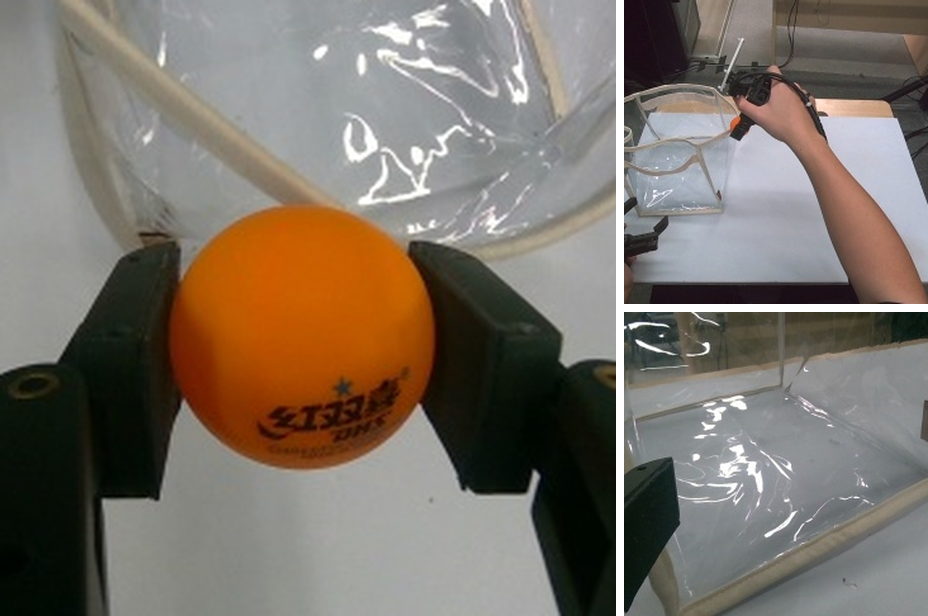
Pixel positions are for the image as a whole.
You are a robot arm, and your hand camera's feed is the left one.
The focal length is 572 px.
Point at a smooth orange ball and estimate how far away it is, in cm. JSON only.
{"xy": [302, 339], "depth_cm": 8.2}
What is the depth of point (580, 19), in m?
0.300
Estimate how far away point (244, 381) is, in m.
0.084
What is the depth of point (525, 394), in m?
0.077
